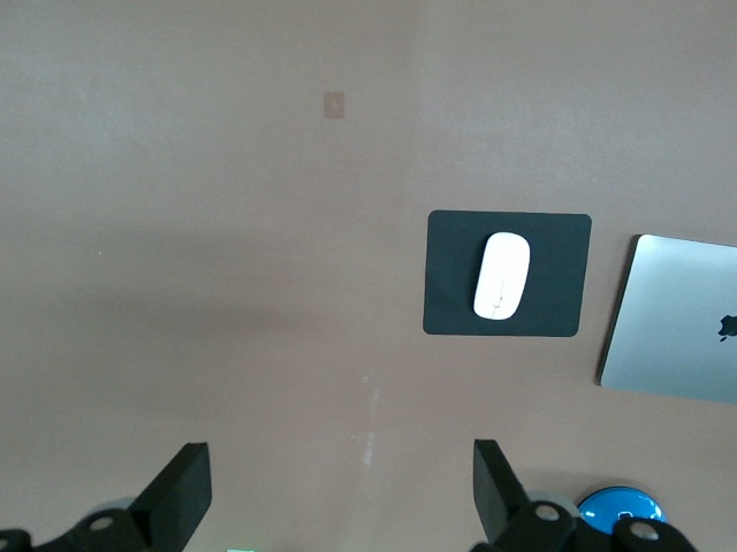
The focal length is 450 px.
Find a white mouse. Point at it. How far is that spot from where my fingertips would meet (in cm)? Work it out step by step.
Where the fingertips would meet: pixel (344, 449), depth: about 16.4 cm
White mouse: pixel (502, 275), depth: about 55.5 cm
Forward = object depth - fingertip depth = 55.5 - 16.4 = 39.1 cm
Right of the fingertips: about 17.3 cm
Down from the fingertips: about -6.9 cm
Distance = sqrt(forward^2 + right^2 + down^2) = sqrt(39.1^2 + 17.3^2 + (-6.9)^2) = 43.3 cm
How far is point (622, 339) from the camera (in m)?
0.597
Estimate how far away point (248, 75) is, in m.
0.519
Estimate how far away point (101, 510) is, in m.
0.108
